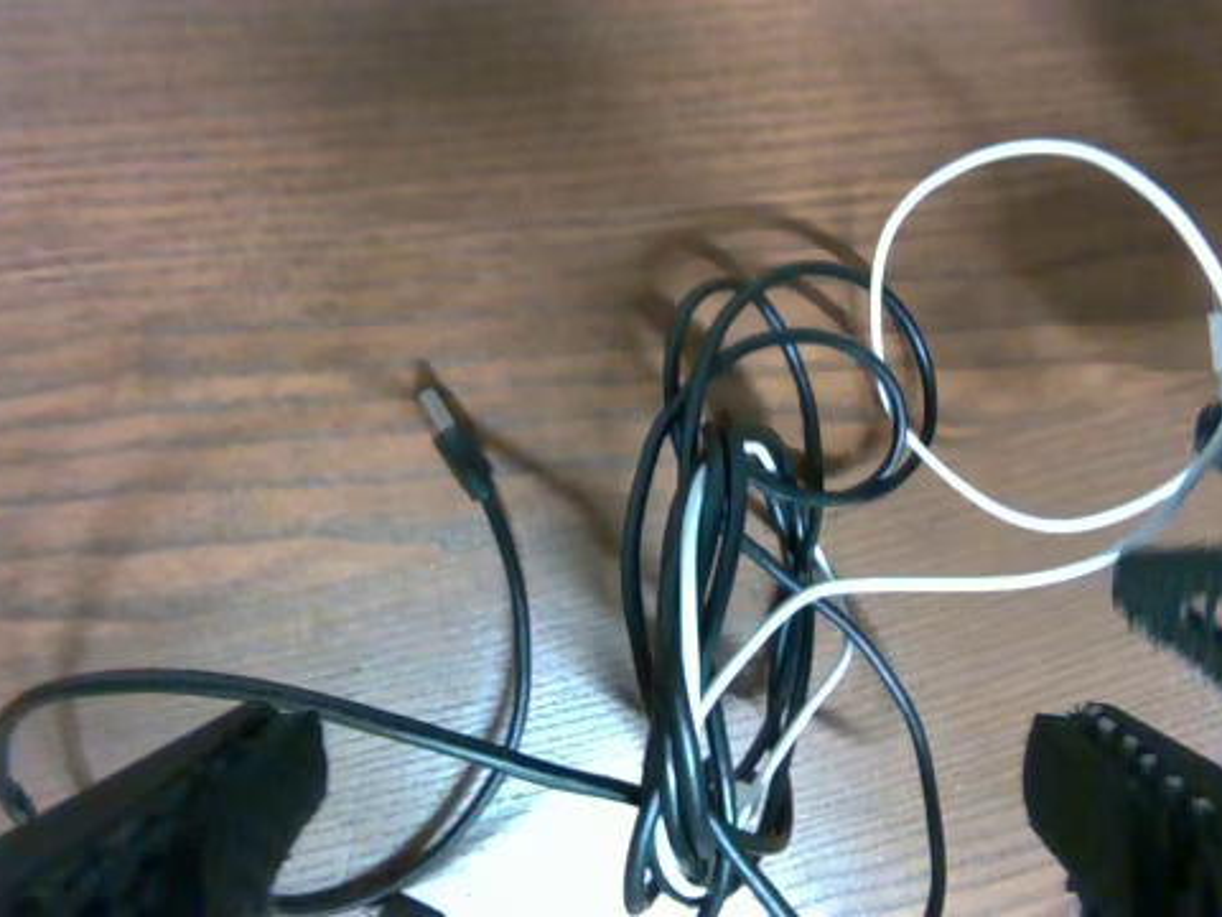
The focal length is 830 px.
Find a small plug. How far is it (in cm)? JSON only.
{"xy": [456, 441], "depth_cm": 25.0}
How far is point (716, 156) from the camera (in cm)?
26.7
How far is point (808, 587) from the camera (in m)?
0.276
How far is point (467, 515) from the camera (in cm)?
25.3
